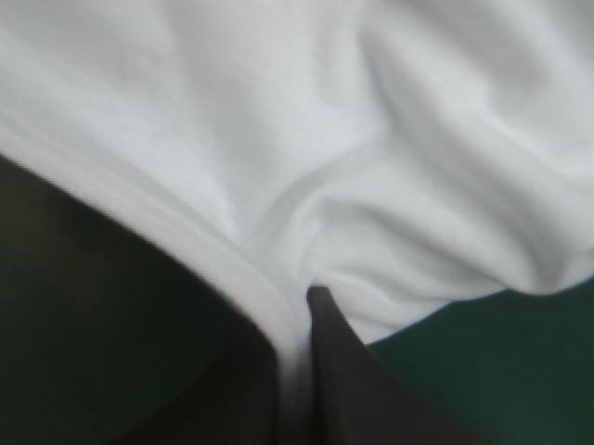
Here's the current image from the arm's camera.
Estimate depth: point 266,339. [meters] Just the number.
0.089
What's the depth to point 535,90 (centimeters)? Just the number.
13.3
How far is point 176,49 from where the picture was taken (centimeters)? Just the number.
11.8
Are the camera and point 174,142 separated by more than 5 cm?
Yes
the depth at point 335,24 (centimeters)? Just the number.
12.4
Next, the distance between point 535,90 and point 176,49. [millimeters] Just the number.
101
